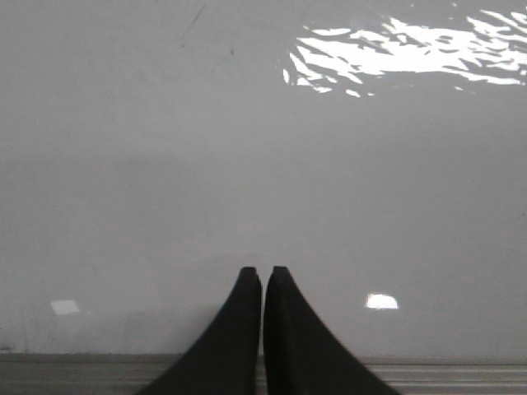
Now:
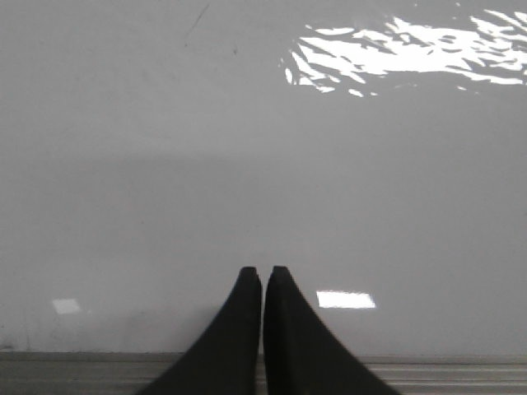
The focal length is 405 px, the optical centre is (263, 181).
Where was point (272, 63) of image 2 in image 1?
[270, 64]
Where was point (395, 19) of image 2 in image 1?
[392, 19]
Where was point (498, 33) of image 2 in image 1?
[495, 33]
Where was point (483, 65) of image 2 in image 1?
[480, 65]
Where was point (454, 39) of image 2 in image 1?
[450, 40]
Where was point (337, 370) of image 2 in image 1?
on the gripper
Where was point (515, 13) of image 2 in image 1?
[512, 13]
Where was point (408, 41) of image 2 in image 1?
[405, 41]
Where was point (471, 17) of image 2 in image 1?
[467, 18]
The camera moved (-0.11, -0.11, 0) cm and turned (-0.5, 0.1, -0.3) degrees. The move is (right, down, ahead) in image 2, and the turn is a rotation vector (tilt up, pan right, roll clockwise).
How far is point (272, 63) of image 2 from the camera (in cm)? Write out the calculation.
Same point in image 1: (270, 64)
Lens distortion: small
Without the rotation = (270, 64) rotated by (0.5, -0.1, 0.3) degrees = (270, 60)
Disparity in y = 60 - 63 = -3 px, too small to triangulate
Estimated depth ≈ 15.2 cm
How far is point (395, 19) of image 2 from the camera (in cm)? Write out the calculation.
Same point in image 1: (392, 19)
Lens distortion: small
Without the rotation = (392, 19) rotated by (0.5, -0.1, 0.3) degrees = (393, 16)
Disparity in y = 16 - 19 = -3 px, too small to triangulate
Estimated depth ≈ 15.5 cm
